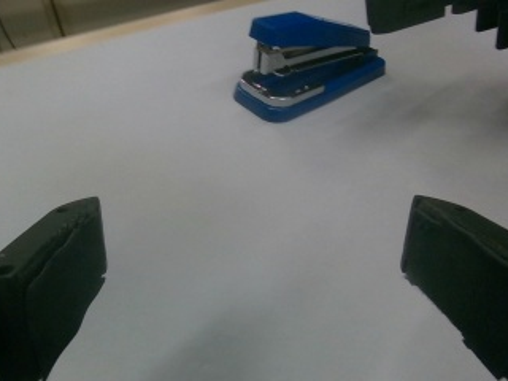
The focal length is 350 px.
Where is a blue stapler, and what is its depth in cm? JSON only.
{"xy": [316, 59], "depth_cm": 26.0}
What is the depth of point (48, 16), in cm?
125.9
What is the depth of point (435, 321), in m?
0.141
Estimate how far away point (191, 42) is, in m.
0.356
